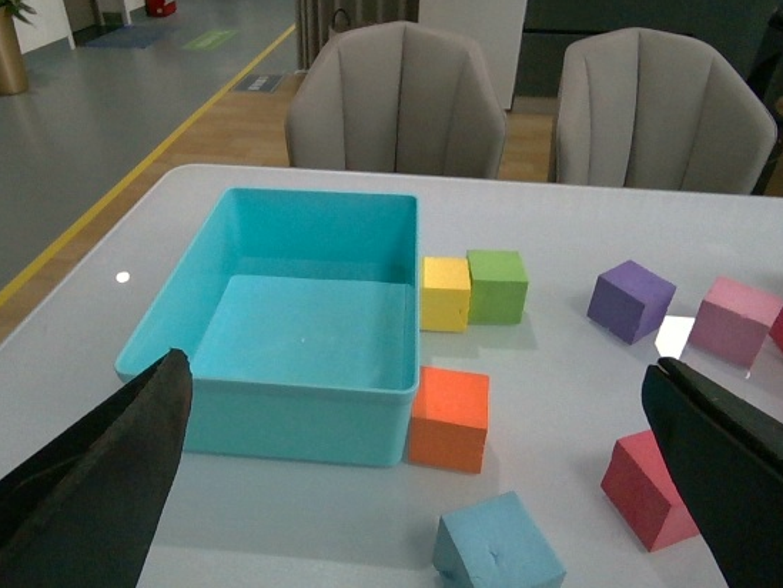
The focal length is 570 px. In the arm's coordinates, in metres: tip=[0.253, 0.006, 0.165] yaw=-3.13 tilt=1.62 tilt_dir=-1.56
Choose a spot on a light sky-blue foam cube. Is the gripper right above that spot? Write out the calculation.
Light sky-blue foam cube: at (499, 547)
Spot straight below the gripper: below the picture
Error right in the picture ≈ 0.087 m
Error up in the picture ≈ 0.155 m
Picture right, in the arm's axes = (cos(yaw), sin(yaw)) = (cos(-3.13), sin(-3.13)) = (-1.000, -0.012)
Picture up, in the arm's axes = (-sin(yaw), cos(yaw)) = (0.012, -1.000)
Move = error right × picture right + error up × picture up = 0.087 × (-1.000, -0.012) + 0.155 × (0.012, -1.000) = (-0.085, -0.156) m
Goal = tip + move = (0.253, 0.006) + (-0.085, -0.156) = (0.168, -0.150) m
Length of the move = √((-0.085)² + (-0.156)²) = 0.178 m
Lined up (within 0.02 m)? 0.178 ≥ 0.02, so no
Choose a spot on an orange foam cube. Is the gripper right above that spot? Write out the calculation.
Orange foam cube: at (451, 417)
Spot straight below the gripper: below the picture
Error right in the picture ≈ 0.069 m
Error up in the picture ≈ 0.261 m
Picture right, in the arm's axes = (cos(yaw), sin(yaw)) = (cos(-3.13), sin(-3.13)) = (-1.000, -0.012)
Picture up, in the arm's axes = (-sin(yaw), cos(yaw)) = (0.012, -1.000)
Move = error right × picture right + error up × picture up = 0.069 × (-1.000, -0.012) + 0.261 × (0.012, -1.000) = (-0.066, -0.262) m
Goal = tip + move = (0.253, 0.006) + (-0.066, -0.262) = (0.187, -0.256) m
Length of the move = √((-0.066)² + (-0.262)²) = 0.270 m
Lined up (within 0.02 m)? 0.270 ≥ 0.02, so no
